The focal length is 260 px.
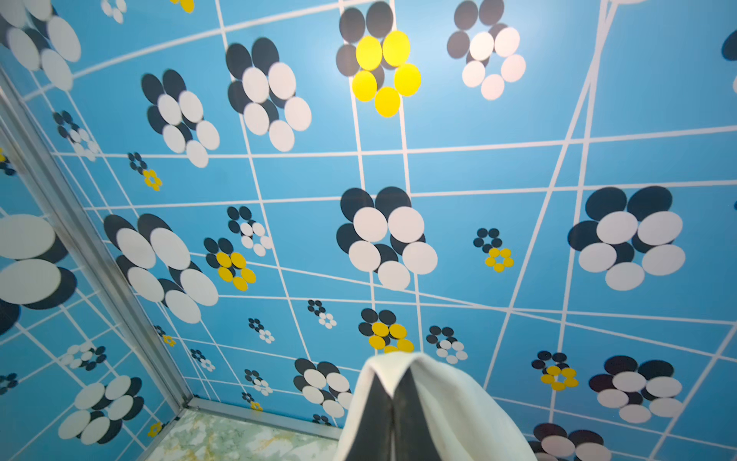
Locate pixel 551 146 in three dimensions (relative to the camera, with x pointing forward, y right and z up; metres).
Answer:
(0.304, 0.191, 0.085)

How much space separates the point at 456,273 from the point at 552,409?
0.998 ft

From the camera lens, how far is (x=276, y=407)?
0.671 m

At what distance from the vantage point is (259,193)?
42.4 centimetres

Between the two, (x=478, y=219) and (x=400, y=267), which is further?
(x=400, y=267)

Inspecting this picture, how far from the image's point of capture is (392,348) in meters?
0.494

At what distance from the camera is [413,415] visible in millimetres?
65

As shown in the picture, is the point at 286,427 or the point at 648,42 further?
the point at 286,427

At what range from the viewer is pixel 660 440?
0.421 m

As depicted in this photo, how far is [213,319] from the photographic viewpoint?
0.589 m

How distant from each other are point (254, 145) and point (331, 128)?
132mm

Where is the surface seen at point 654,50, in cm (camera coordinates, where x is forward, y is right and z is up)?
(25.2, 26.0, 16.0)

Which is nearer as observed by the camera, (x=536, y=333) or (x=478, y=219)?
(x=478, y=219)

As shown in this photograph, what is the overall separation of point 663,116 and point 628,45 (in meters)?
0.080

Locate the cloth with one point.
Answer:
[450, 398]

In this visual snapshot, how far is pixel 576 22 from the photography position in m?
0.258

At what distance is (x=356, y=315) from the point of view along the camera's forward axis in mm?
481

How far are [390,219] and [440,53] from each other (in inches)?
8.19
